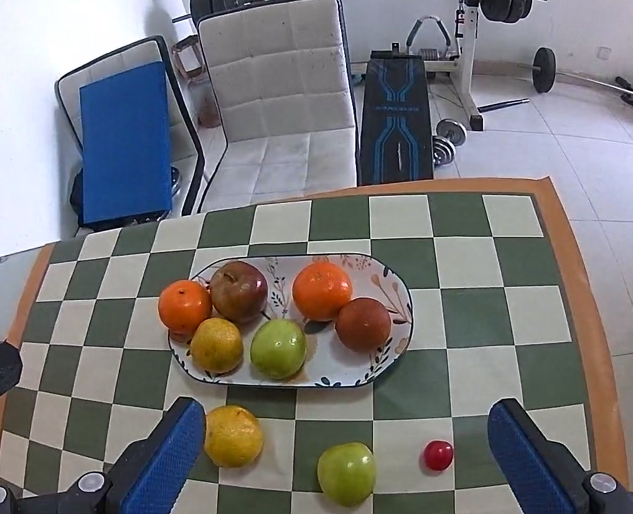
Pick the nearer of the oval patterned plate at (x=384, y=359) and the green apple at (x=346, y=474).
green apple
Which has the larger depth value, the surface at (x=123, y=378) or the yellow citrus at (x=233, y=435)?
surface at (x=123, y=378)
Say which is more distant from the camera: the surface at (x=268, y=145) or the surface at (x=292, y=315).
surface at (x=268, y=145)
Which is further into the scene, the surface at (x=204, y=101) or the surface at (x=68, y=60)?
surface at (x=204, y=101)
